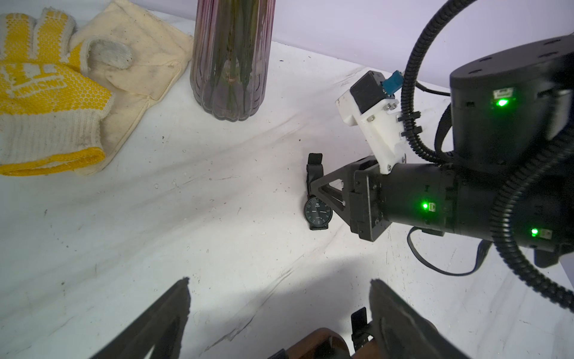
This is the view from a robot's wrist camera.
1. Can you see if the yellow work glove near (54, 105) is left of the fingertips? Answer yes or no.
yes
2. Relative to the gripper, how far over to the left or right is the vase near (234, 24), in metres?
Something like 0.046 m left.
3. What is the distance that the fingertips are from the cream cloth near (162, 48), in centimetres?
That's about 35.0 cm.
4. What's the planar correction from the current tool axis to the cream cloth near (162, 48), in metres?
Move 0.175 m left and 0.112 m up.
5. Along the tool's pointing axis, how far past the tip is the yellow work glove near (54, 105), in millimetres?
Something like 155 mm.
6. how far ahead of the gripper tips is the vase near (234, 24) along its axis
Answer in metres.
Estimated 0.174 m.
